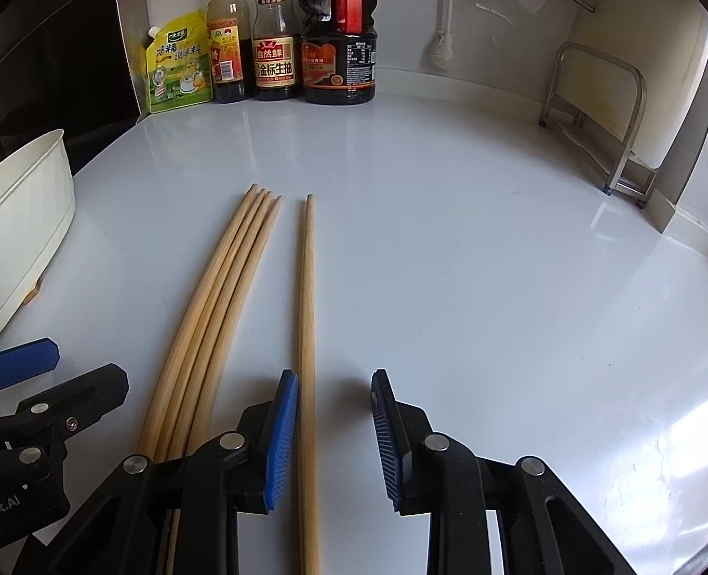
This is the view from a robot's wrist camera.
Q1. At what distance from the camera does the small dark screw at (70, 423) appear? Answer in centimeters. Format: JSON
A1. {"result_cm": 6.6}

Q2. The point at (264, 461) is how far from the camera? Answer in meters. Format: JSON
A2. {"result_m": 0.069}

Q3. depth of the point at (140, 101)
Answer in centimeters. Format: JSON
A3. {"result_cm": 37.5}

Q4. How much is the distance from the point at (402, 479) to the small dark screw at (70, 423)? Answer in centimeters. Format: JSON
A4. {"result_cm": 10.5}

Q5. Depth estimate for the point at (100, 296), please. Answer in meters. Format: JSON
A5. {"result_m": 0.151}

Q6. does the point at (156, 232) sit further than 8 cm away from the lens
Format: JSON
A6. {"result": true}

